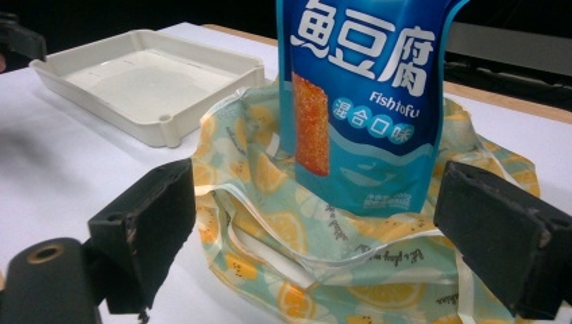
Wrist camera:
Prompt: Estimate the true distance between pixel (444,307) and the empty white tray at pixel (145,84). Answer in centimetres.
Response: Approximately 48.4cm.

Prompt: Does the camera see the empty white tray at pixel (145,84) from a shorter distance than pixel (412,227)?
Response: No.

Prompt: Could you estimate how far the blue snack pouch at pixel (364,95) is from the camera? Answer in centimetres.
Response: Approximately 19.6cm.

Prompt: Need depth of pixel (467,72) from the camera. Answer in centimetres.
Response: Approximately 184.5cm.

